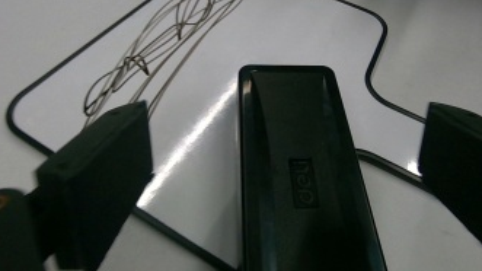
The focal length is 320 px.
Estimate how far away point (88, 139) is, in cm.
7.4
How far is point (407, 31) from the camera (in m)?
0.237
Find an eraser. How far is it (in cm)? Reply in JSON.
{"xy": [306, 168], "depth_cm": 12.6}
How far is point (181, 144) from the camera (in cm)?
15.9
